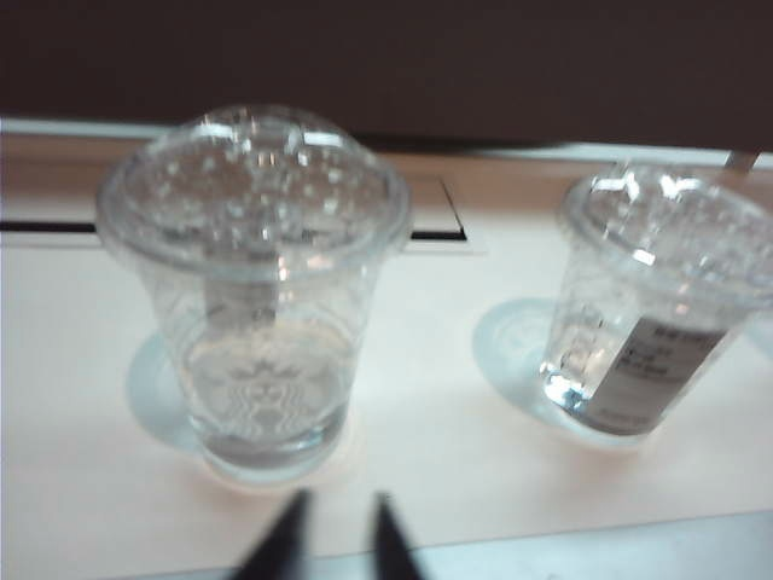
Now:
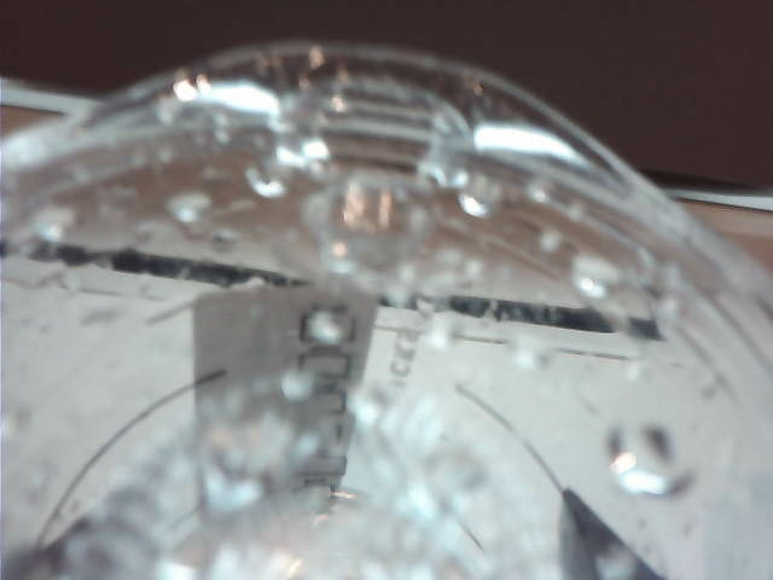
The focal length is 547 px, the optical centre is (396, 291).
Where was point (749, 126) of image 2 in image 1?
[532, 100]
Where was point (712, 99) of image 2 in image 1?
[503, 84]
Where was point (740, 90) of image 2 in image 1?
[520, 75]
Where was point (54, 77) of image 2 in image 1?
[17, 105]
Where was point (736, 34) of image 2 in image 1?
[509, 39]
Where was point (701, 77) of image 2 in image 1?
[492, 70]
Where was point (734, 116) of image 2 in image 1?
[521, 94]
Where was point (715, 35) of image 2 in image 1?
[495, 41]
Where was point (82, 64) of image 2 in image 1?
[40, 93]
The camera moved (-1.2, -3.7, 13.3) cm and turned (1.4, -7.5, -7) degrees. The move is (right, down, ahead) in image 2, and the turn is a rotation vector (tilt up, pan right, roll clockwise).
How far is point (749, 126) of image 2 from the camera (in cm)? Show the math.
Match in image 1: (532, 100)
Lens distortion: small
With the camera's turn undone = (532, 100) rotated by (-1.4, 7.5, 7) degrees = (632, 130)
Disparity in x = 632 - 749 = -117 px
Pixels from centre = 632 - 396 = 236 px
Depth = (focal length * move right - pixels from centre * move ahead) / disparity = (547 * (-1.2) - 236 * 13.3) / (-117) = (-656.4 - 3138.8) / (-117) = -3795.2 / (-117) = 32.4 cm
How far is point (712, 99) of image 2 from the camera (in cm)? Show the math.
Match in image 1: (503, 84)
Lens distortion: small
With the camera's turn undone = (503, 84) rotated by (-1.4, 7.5, 7) degrees = (603, 111)
Disparity in x = 603 - 712 = -109 px
Pixels from centre = 603 - 396 = 207 px
Depth = (focal length * move right - pixels from centre * move ahead) / disparity = (547 * (-1.2) - 207 * 13.3) / (-109) = (-656.4 - 2753.1) / (-109) = -3409.5 / (-109) = 31.3 cm
